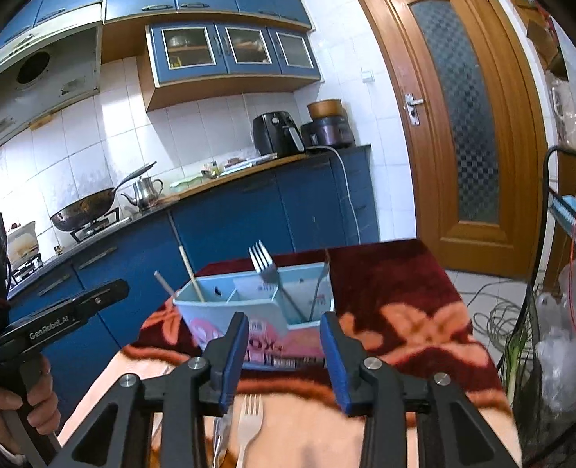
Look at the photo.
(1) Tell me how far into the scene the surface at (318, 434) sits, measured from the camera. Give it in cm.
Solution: 16.5
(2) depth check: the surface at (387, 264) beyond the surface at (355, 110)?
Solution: Nope.
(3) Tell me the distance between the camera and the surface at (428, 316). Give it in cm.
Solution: 26.8
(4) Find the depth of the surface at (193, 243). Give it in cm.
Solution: 79.8
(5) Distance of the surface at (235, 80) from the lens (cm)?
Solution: 108.6
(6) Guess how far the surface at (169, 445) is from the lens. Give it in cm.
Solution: 3.7
